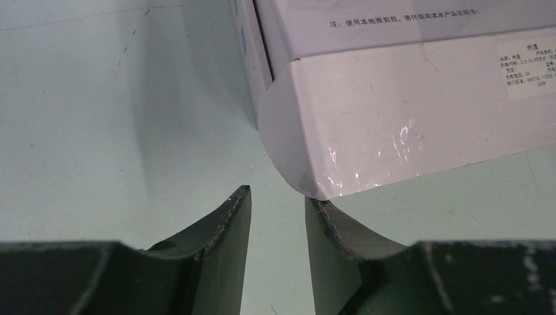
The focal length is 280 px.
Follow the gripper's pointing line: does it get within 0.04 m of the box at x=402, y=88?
No.

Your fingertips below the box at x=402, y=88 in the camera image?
Yes.

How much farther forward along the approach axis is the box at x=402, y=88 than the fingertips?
0.019 m.

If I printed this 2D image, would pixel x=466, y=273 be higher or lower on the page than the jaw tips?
Lower.

